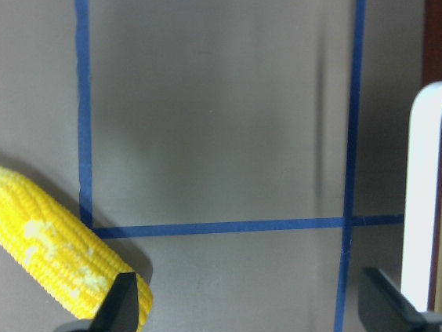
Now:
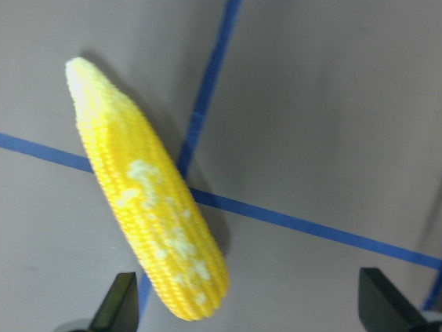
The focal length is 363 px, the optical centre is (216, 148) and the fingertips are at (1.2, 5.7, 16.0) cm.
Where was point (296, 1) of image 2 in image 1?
[133, 48]
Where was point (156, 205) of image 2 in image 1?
[58, 254]
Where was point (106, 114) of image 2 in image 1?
out of view
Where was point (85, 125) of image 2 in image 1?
out of view
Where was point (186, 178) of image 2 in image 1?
[91, 221]
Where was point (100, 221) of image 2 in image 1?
[25, 283]
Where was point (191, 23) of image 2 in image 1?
[51, 93]
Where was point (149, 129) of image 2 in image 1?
[37, 191]
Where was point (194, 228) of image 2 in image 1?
[102, 261]
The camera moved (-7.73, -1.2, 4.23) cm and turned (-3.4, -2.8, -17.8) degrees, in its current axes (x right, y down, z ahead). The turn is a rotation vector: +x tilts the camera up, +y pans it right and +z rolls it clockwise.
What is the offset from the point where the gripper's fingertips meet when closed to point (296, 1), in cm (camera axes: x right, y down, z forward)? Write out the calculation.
Match in image 1: (133, 48)
Lens distortion: small
Without the rotation = (133, 48) rotated by (3.4, 2.8, 17.8) degrees = (188, 7)
Disparity in x = 188 − 296 = -108 px
Pixels from centre = 188 − 216 = -28 px
Depth = (focal length × move right − pixels from centre × move ahead) / disparity = (363 × (-7.73) − (-28) × 4.23) / (-108) = (-2805.99 − (-118.44)) / (-108) = -2687.55 / (-108) = 24.9 cm
Right of the camera = (x − centre x) × depth / focal length = (296 − 216) × 24.9 / 363 = 5.5 cm
Down from the camera = (y − centre y) × depth / focal length = (1 − 148) × 24.9 / 363 = -10.1 cm
From the fingertips = (right, down, depth) − fingertips = (5.5, -10.1, 24.9) − (1.2, 5.7, 16.0) = (4.3, -15.8, 8.9) cm
Between the fingers? no
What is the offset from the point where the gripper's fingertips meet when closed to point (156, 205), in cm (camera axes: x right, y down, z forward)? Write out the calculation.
Match in image 1: (58, 254)
Lens distortion: small
Without the rotation = (58, 254) rotated by (3.4, 2.8, 17.8) degrees = (59, 181)
Disparity in x = 59 − 156 = -97 px
Pixels from centre = 59 − 216 = -157 px
Depth = (focal length × move right − pixels from centre × move ahead) / disparity = (363 × (-7.73) − (-157) × 4.23) / (-97) = (-2805.99 − (-664.11)) / (-97) = -2141.88 / (-97) = 22.1 cm
Right of the camera = (x − centre x) × depth / focal length = (156 − 216) × 22.1 / 363 = -3.7 cm
Down from the camera = (y − centre y) × depth / focal length = (205 − 148) × 22.1 / 363 = 3.5 cm
From the fingertips = (right, down, depth) − fingertips = (-3.7, 3.5, 22.1) − (1.2, 5.7, 16.0) = (-4.9, -2.2, 6.1) cm
Between the fingers? no
